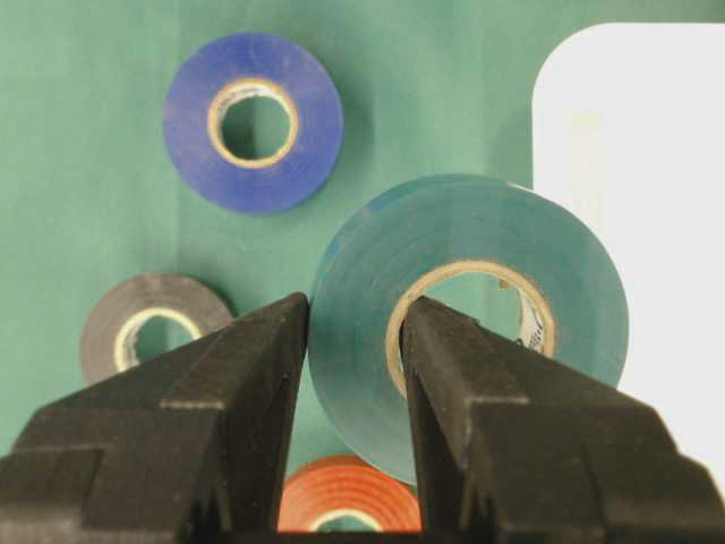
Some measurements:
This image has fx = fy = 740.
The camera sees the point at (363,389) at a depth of 14.7 centimetres.
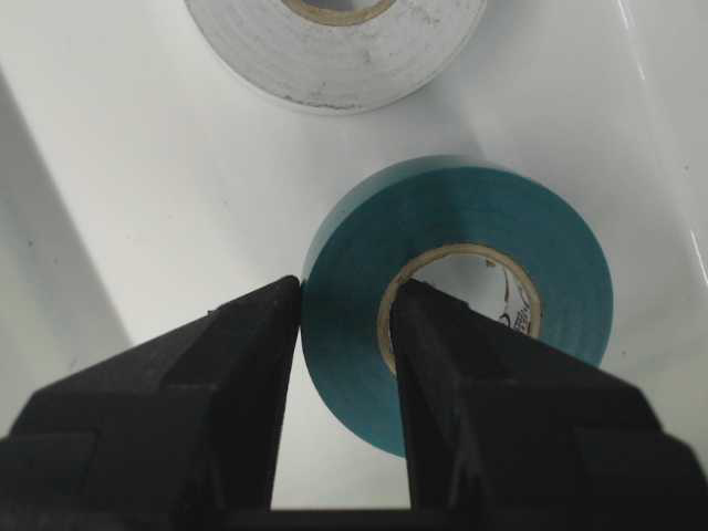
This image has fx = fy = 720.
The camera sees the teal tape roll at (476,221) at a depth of 14.3 centimetres.
